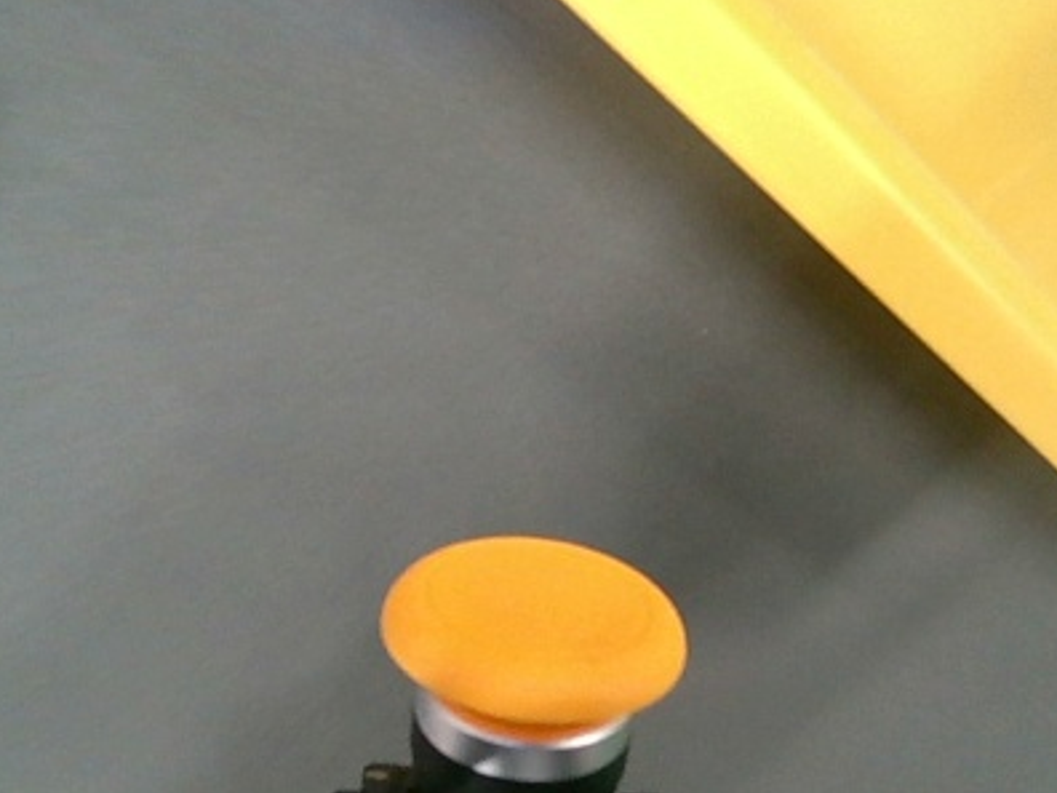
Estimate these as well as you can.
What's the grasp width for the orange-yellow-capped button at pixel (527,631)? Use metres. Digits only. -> 0.039
